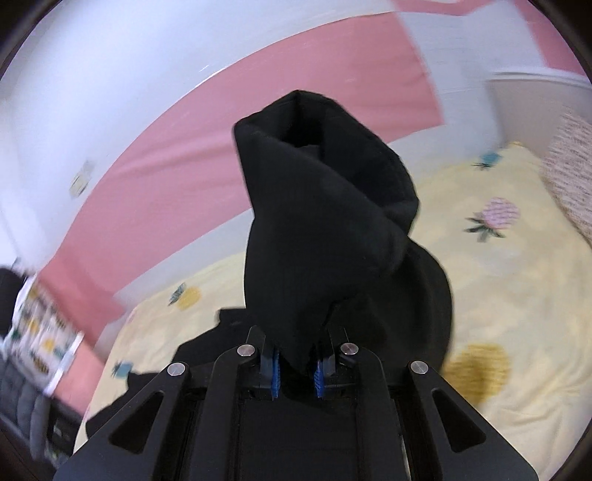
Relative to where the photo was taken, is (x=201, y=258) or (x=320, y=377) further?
(x=201, y=258)

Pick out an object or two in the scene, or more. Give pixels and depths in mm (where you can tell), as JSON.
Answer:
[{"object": "black sleeve", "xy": [318, 222]}, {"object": "pink wall", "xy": [192, 163], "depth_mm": 648}]

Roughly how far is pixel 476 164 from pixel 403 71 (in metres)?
0.406

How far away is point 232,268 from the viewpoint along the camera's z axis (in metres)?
0.764

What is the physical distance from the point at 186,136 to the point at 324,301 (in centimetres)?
74.3

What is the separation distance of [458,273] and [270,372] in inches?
17.85

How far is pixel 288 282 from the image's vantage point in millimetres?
78

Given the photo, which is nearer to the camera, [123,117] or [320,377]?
[320,377]

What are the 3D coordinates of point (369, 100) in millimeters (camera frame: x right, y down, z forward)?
(230, -464, 566)

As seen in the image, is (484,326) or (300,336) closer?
(300,336)

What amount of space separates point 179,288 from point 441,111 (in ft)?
3.863

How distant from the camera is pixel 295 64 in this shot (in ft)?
1.676

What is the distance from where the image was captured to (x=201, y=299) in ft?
2.358

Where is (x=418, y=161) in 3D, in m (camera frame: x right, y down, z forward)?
(0.419, -0.308, 0.653)

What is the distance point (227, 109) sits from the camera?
57.4 cm

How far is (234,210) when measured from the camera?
0.731 m

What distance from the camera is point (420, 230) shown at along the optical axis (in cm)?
52.3

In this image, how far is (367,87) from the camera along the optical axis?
543 mm
